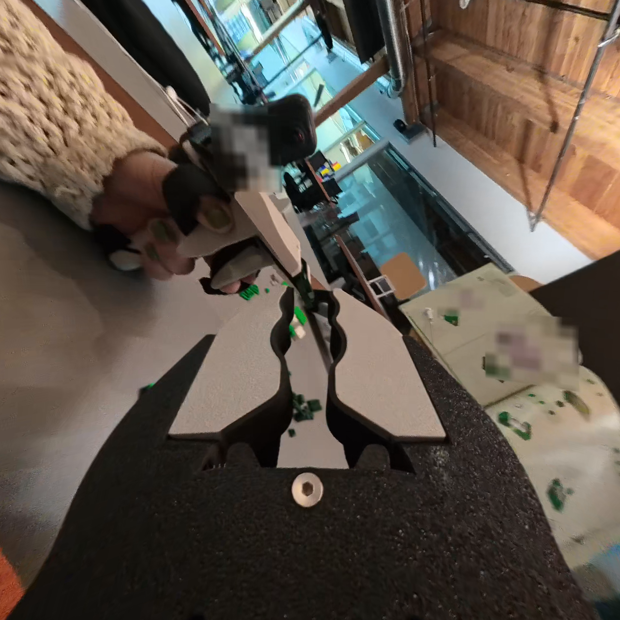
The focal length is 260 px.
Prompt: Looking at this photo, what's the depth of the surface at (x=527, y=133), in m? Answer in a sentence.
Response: The range from the camera to the surface at (x=527, y=133) is 3.491 m.

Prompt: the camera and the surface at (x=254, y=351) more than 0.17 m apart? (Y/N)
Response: N

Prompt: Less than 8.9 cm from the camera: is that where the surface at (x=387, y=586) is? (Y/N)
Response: Y

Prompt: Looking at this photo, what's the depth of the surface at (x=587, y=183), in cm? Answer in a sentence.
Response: From the lens, the surface at (x=587, y=183) is about 310.8 cm away.

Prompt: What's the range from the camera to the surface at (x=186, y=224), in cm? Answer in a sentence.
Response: From the lens, the surface at (x=186, y=224) is about 15.2 cm away.

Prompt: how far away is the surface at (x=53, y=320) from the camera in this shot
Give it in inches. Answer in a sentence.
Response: From the viewpoint of this photo, the surface at (x=53, y=320) is 5.5 in away.

